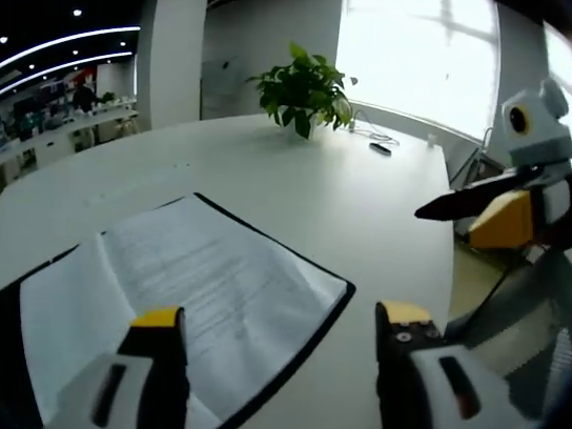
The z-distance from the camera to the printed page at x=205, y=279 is 220 millimetres.
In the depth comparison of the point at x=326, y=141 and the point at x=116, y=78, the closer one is the point at x=326, y=141.
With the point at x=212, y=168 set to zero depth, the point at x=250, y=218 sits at -154 millimetres.
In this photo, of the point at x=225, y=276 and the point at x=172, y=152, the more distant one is the point at x=172, y=152.
